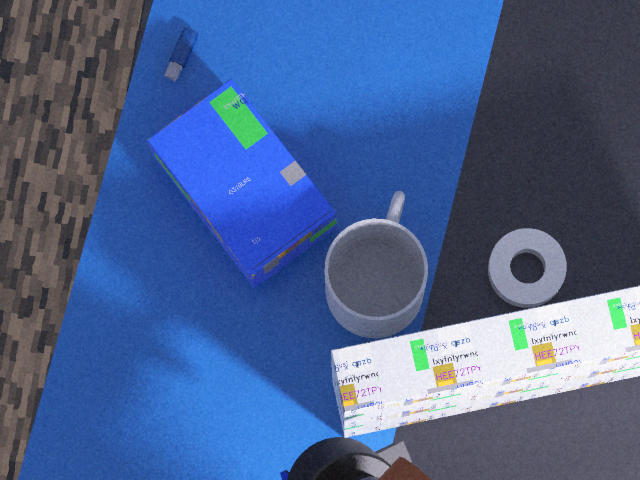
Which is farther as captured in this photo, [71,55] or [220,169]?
[71,55]

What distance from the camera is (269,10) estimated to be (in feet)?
6.63

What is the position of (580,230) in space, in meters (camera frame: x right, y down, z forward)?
(0.237, -0.009, 1.977)

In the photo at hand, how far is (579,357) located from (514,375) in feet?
0.18

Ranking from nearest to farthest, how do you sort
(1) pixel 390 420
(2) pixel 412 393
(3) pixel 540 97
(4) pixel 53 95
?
(2) pixel 412 393
(1) pixel 390 420
(3) pixel 540 97
(4) pixel 53 95

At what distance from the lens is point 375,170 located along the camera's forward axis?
1.99 meters

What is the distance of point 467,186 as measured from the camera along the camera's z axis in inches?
78.21

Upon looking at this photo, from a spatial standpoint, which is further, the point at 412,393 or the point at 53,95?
the point at 53,95

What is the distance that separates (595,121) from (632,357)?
0.29m

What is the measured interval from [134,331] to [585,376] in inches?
16.11

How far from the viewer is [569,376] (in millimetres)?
1835

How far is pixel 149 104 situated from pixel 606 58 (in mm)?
424

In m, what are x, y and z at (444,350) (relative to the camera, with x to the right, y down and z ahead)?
(0.101, 0.089, 1.761)

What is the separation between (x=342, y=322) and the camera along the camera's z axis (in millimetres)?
1941

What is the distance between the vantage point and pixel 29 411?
2769mm

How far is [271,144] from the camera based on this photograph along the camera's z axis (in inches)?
76.02

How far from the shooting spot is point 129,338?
196.3 centimetres

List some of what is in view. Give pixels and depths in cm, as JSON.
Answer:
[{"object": "plug", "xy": [181, 53], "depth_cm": 200.0}, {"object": "mug", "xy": [376, 275], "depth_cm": 196.7}]
